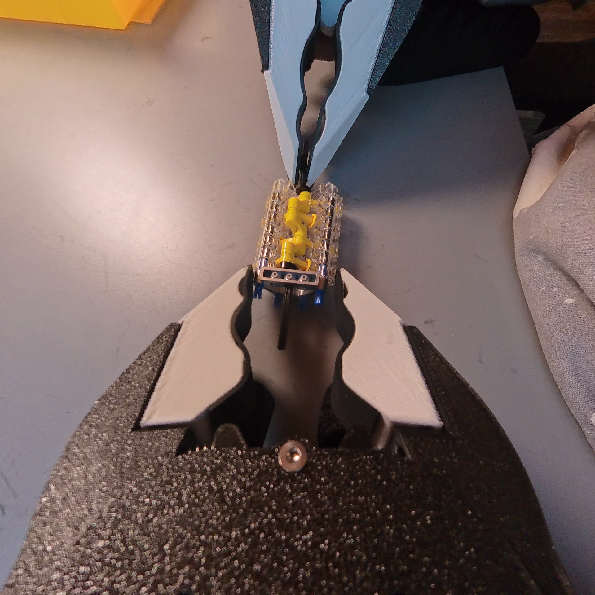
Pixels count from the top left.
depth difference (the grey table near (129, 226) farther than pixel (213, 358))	10.3 cm.
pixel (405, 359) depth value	7.9 cm.
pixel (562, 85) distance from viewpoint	26.6 cm.
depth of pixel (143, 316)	16.0 cm.
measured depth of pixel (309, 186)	17.7 cm.
